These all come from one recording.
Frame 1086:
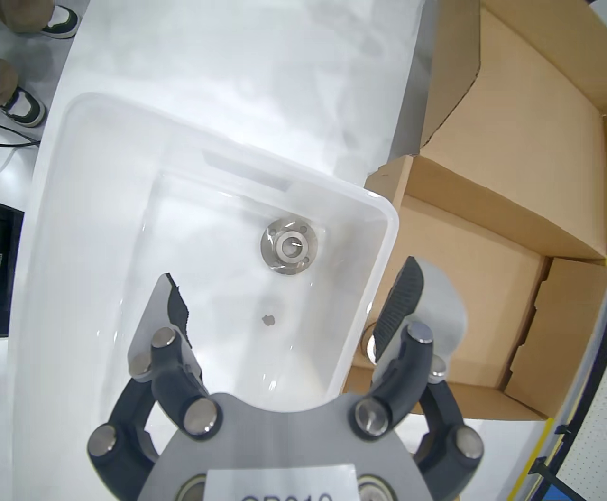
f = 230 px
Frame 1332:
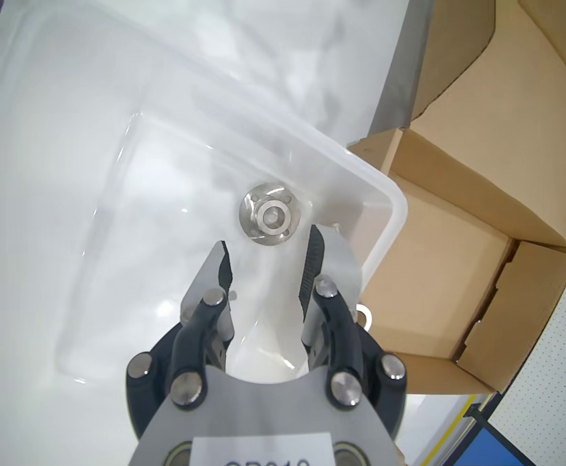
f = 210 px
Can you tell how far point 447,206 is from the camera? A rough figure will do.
Estimated at 0.26 m.
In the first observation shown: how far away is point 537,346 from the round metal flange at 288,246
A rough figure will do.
Roughly 0.37 m in a straight line.
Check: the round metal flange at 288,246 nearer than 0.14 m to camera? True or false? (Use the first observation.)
false
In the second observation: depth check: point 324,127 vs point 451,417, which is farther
point 451,417
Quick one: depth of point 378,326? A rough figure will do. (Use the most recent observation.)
0.27 m from the camera.
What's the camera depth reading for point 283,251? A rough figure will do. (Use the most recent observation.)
0.22 m or so.
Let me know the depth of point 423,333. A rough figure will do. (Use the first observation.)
Close to 0.07 m.
